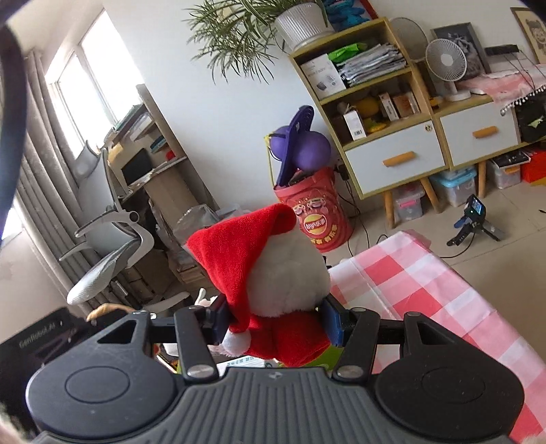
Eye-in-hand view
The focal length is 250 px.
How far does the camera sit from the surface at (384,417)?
39 millimeters

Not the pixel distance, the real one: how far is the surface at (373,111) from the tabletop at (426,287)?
819 millimeters

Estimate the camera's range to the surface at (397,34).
586 millimeters

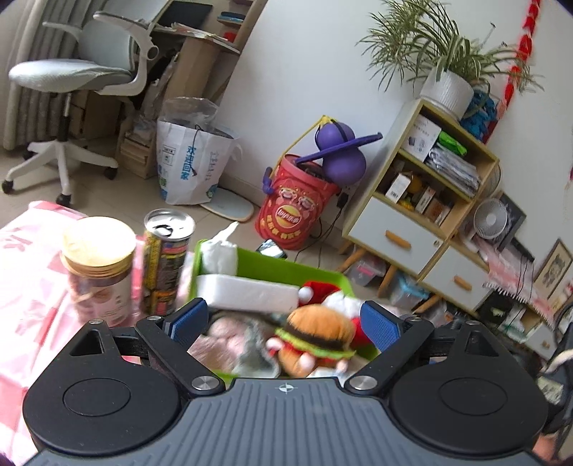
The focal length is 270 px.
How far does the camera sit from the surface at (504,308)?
960 millimeters

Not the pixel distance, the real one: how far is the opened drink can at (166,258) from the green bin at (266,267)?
179 millimeters

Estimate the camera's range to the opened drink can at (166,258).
254 millimeters

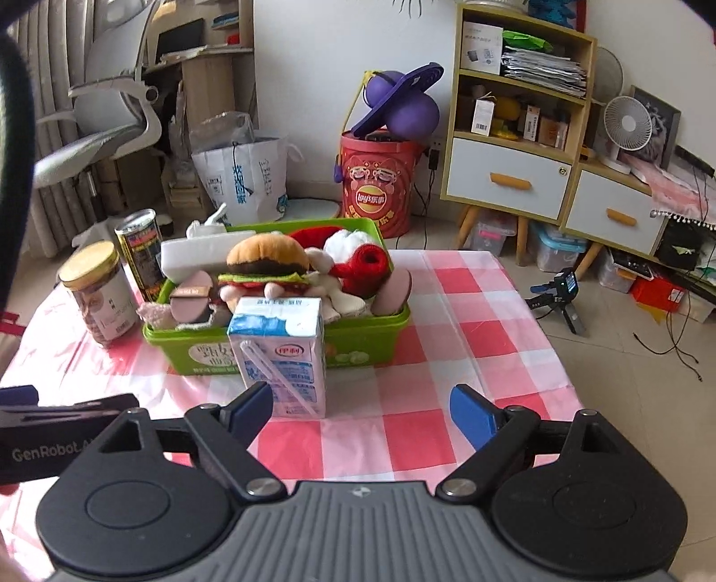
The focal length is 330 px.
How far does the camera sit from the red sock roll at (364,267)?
315 millimeters

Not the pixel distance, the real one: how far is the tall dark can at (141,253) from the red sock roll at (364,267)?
251 millimeters

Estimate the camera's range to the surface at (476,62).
674 millimeters

